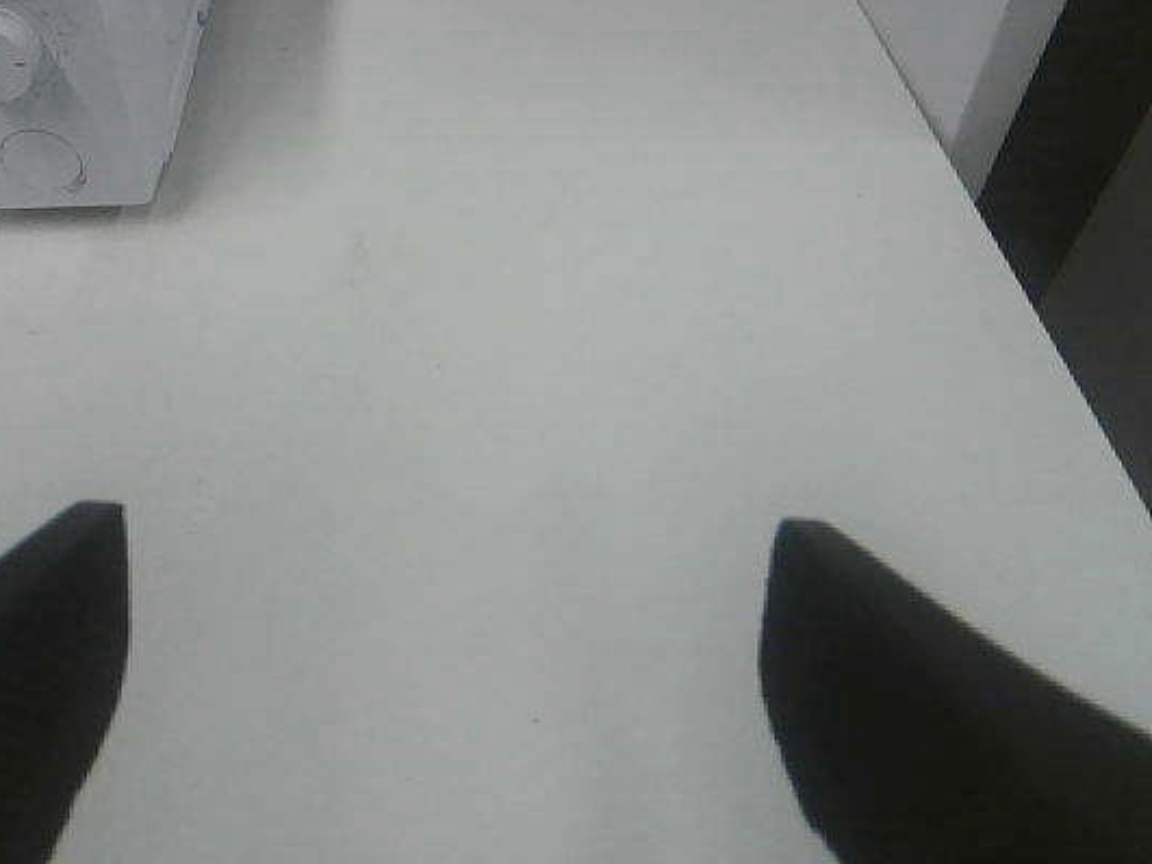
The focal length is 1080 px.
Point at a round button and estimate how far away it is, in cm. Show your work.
Location: (40, 159)
Endpoints: (1, 160), (81, 160)
Size in the image = 81 - 1 = 80 px
Actual size ≈ 3.6 cm
Distance from the camera = focal length · actual size / size in the image = 1080 · 3.6 / 80 = 48.6 cm
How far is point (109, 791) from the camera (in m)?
0.35
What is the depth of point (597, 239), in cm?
52.0
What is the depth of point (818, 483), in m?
0.42
